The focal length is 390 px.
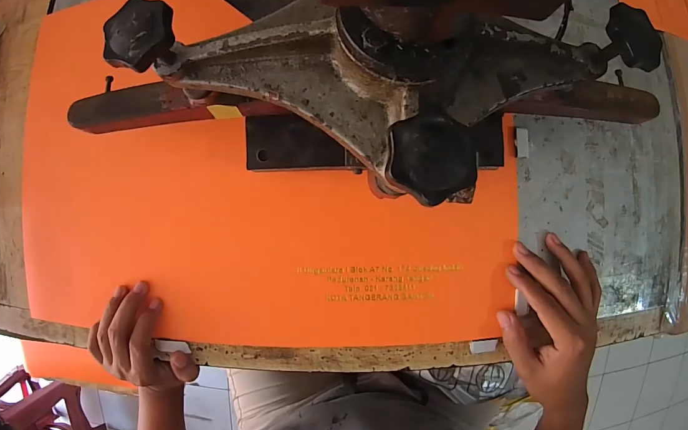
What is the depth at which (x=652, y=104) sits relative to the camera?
24.0 centimetres

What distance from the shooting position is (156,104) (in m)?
0.236

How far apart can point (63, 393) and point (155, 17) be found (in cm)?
142.7

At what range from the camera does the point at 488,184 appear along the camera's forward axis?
0.318 m

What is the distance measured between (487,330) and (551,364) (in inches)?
2.73

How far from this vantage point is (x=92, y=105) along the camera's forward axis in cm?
23.8

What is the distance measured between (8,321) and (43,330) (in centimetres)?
6.9

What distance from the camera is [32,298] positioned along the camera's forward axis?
0.317 meters

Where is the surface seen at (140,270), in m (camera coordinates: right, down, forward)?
(-0.188, 0.052, 0.317)

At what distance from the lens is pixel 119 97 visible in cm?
23.6

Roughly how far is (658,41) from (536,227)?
0.707 feet

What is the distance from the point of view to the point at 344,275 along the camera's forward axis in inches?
12.56

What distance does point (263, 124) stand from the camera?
0.915 ft

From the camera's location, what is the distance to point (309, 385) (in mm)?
546

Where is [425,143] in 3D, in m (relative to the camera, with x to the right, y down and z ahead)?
(0.029, -0.025, 0.130)

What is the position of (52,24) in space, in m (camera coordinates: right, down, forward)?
(-0.335, -0.226, 0.309)
